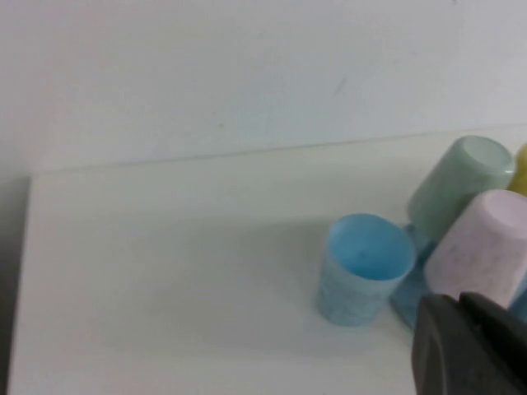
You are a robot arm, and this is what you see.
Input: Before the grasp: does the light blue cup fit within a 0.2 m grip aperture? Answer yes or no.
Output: yes
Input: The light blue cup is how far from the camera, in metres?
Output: 0.489
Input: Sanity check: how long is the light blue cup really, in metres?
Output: 0.104
